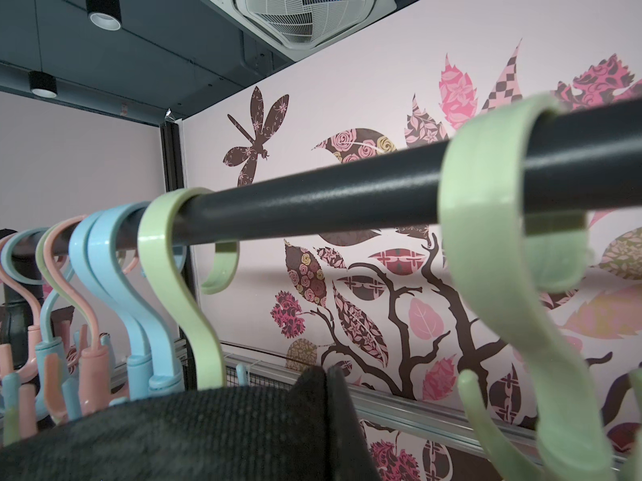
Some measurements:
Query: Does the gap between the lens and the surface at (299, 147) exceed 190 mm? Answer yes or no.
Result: yes
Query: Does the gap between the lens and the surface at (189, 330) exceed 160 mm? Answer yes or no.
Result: no
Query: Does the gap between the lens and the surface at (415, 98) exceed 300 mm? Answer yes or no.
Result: yes
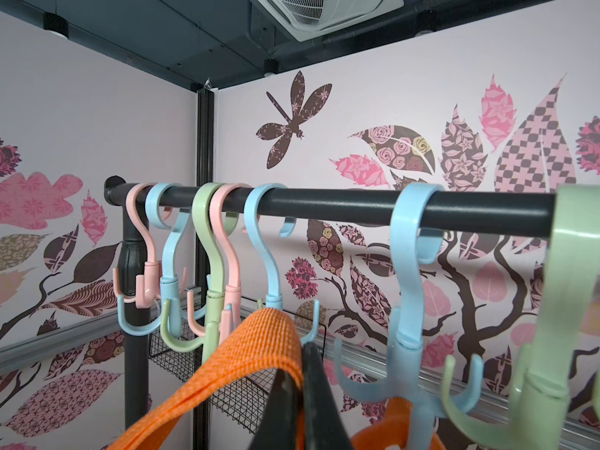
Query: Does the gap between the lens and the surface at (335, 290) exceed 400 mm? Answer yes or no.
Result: yes
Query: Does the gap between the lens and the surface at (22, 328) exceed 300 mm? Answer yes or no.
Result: yes
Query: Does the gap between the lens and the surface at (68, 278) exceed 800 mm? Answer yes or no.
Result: no
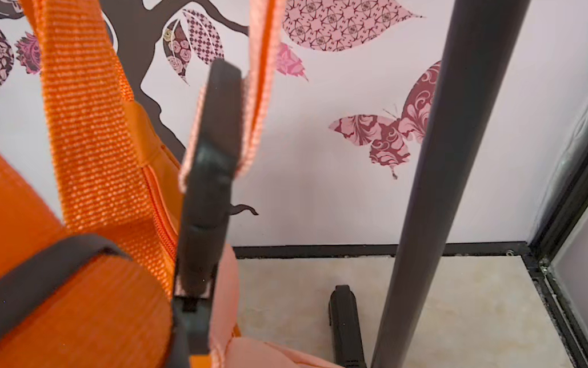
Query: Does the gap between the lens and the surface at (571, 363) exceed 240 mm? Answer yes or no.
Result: yes
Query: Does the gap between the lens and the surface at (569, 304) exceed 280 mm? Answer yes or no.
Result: yes
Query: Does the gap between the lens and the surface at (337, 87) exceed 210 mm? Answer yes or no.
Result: yes
